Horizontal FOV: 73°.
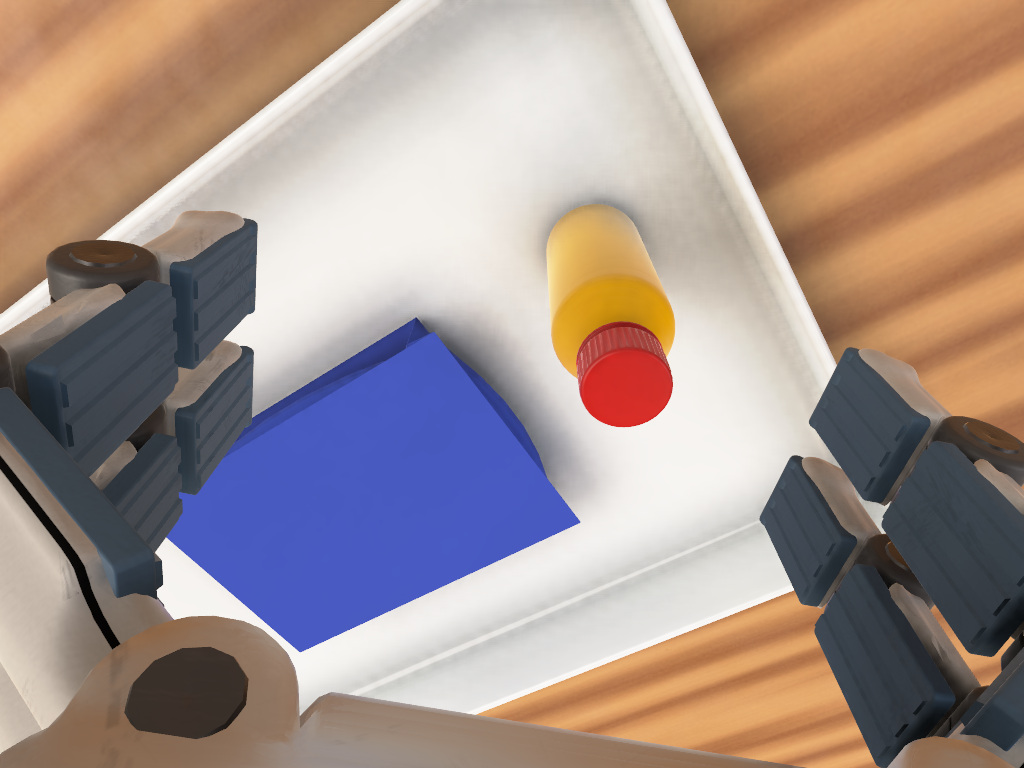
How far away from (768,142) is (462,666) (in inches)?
12.88

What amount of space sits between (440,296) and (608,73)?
0.114 metres

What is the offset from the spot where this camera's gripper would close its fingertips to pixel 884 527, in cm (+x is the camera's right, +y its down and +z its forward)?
(6.0, 2.5, -2.9)

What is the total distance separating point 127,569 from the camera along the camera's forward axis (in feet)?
0.191

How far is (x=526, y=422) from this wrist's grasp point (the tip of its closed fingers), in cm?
19.1

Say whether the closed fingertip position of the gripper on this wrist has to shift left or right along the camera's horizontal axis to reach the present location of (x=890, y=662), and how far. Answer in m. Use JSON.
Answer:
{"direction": "right", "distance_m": 0.057}

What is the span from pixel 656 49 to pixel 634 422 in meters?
0.141

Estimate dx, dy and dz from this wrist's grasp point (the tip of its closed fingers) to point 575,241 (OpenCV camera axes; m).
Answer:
(0.018, -0.052, 0.100)

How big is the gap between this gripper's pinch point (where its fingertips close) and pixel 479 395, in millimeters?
147

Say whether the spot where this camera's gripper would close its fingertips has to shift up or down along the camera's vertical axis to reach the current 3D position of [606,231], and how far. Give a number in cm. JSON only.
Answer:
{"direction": "up", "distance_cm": 5.5}

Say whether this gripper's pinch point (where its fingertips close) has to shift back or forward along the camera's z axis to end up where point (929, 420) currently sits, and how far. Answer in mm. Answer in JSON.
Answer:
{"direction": "back", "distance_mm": 30}

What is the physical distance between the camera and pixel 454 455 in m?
0.311

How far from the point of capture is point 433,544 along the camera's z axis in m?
0.338

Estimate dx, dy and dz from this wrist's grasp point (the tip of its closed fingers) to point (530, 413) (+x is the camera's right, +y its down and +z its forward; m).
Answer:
(0.004, 0.014, 0.187)

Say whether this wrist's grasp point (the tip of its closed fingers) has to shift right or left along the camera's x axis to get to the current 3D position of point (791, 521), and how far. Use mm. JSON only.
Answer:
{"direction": "right", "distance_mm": 56}

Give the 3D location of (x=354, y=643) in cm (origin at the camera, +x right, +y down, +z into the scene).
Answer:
(-9.7, 16.0, 42.3)

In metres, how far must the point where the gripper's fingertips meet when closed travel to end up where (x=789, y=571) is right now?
0.067

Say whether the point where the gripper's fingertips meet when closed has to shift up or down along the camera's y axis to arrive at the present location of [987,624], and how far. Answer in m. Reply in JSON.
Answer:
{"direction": "down", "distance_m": 0.033}

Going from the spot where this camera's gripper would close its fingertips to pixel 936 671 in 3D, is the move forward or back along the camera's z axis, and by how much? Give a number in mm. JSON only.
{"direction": "back", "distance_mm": 42}

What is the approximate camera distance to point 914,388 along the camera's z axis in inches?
5.01
